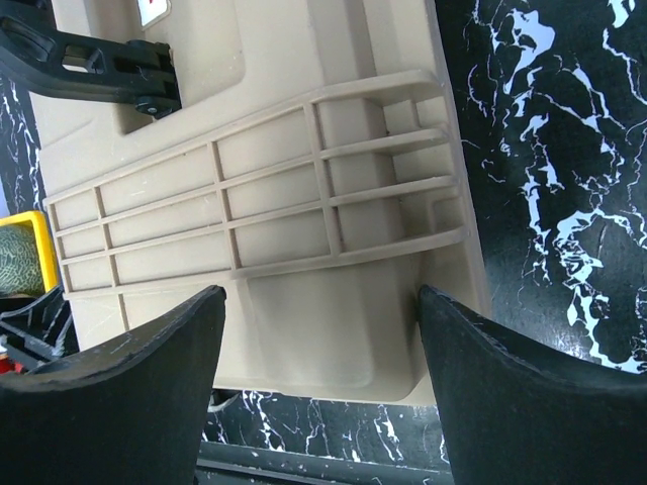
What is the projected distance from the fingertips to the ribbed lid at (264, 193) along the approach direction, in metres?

0.031 m more.

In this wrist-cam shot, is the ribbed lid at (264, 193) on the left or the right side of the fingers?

Left, that's it.

